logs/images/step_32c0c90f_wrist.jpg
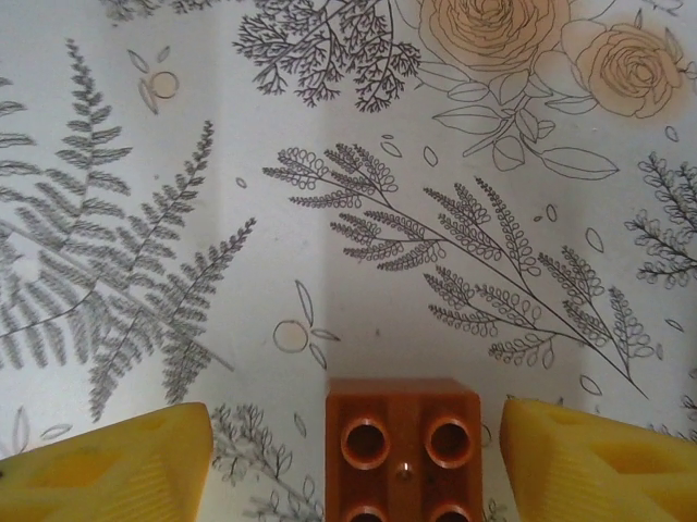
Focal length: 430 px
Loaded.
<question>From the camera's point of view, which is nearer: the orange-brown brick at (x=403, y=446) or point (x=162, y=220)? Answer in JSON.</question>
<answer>{"estimate": "orange-brown brick at (x=403, y=446)"}</answer>
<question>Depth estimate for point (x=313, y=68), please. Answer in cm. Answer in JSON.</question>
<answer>{"estimate_cm": 11.2}</answer>
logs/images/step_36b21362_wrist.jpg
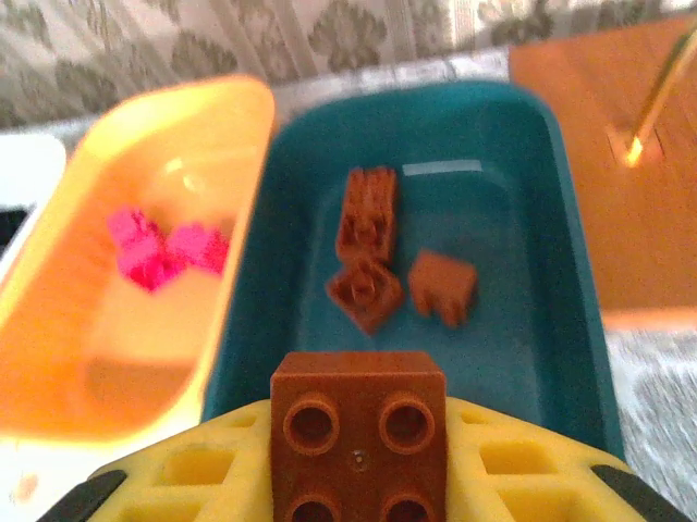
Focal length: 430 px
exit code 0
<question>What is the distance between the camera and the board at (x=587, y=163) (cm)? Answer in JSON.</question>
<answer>{"estimate_cm": 25.0}</answer>
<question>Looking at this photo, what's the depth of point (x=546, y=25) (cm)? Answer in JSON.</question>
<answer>{"estimate_cm": 33.6}</answer>
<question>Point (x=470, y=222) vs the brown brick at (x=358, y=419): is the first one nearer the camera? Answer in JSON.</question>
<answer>{"estimate": false}</answer>
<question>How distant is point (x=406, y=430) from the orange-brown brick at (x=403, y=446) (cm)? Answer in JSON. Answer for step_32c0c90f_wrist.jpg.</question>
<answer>{"estimate_cm": 0.3}</answer>
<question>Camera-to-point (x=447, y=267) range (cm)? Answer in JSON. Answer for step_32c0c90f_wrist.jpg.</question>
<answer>{"estimate_cm": 10.8}</answer>
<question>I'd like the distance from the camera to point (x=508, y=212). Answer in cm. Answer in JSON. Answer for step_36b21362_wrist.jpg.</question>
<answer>{"estimate_cm": 26.3}</answer>
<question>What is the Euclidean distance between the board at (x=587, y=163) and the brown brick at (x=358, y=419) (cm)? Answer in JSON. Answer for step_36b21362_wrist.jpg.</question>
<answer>{"estimate_cm": 24.0}</answer>
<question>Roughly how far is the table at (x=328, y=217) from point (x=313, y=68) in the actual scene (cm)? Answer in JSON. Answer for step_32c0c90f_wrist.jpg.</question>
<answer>{"estimate_cm": 4.1}</answer>
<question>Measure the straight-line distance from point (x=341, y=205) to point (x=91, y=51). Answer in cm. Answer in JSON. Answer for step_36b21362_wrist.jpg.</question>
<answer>{"estimate_cm": 30.6}</answer>
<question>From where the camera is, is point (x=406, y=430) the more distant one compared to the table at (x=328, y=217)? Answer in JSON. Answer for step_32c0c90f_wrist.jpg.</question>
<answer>{"estimate": false}</answer>
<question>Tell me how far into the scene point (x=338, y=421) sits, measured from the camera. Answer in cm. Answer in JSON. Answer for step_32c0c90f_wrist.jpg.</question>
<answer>{"estimate_cm": 8.4}</answer>
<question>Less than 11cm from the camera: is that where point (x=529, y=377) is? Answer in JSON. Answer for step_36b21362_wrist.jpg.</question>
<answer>{"estimate": false}</answer>
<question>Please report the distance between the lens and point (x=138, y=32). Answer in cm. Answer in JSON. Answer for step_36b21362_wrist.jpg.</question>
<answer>{"estimate_cm": 37.5}</answer>
